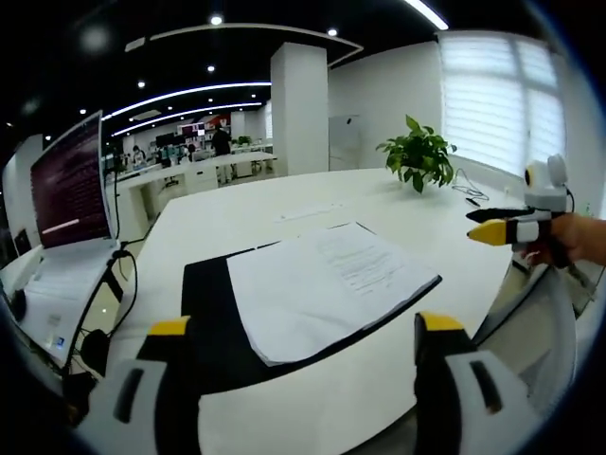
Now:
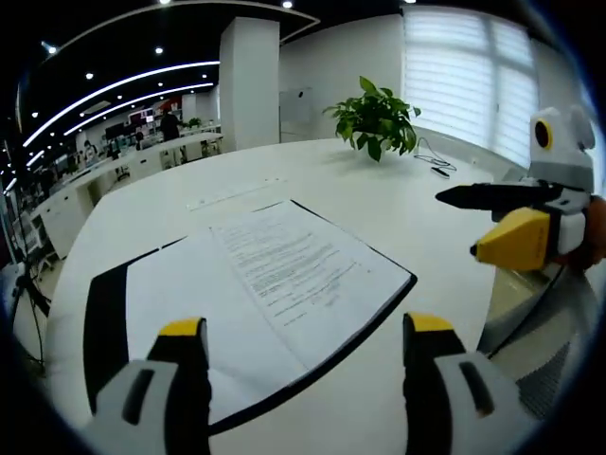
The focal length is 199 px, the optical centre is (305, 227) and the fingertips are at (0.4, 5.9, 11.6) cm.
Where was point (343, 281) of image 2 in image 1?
[396, 274]
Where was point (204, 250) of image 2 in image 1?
[300, 251]
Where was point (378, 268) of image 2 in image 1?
[418, 269]
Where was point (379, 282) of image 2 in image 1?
[418, 276]
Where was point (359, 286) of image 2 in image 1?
[406, 278]
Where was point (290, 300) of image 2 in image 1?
[363, 282]
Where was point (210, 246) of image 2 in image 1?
[304, 249]
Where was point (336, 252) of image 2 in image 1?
[391, 258]
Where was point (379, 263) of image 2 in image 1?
[419, 267]
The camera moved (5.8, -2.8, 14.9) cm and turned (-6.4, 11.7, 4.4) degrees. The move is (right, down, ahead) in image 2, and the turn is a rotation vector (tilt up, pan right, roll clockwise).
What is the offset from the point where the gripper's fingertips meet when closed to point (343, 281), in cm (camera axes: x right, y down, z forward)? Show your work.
Same point in image 1: (396, 274)
Lens distortion: too large to triangulate
Depth ≈ 23.9 cm
Right of the camera ≈ 4.8 cm
Down from the camera ≈ 6.8 cm
Offset = (right, down, depth) − fingertips = (4.8, 6.8, 23.9) − (0.4, 5.9, 11.6) = (4.4, 0.9, 12.3) cm
Between the fingers? no
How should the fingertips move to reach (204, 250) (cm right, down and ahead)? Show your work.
Same point in image 1: (300, 251)
Lens distortion: too large to triangulate
Depth ≈ 28.8 cm
Right of the camera ≈ -16.0 cm
Down from the camera ≈ 3.7 cm
Offset = (right, down, depth) − fingertips = (-16.0, 3.7, 28.8) − (0.4, 5.9, 11.6) = (-16.4, -2.2, 17.2) cm
Between the fingers? no
